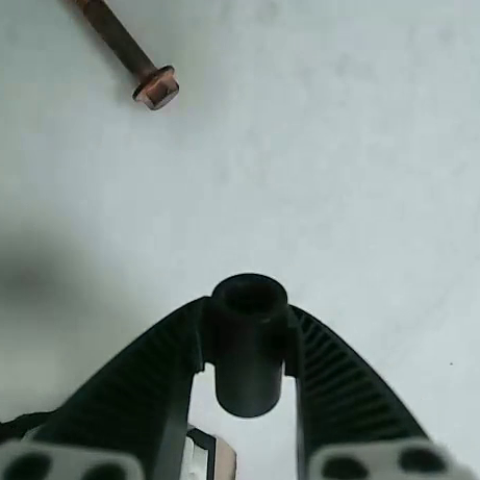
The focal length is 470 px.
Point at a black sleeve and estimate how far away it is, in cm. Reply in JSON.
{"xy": [249, 355], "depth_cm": 12.3}
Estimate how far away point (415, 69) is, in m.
0.205
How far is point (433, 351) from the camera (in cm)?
24.5
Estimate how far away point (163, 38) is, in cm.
19.8
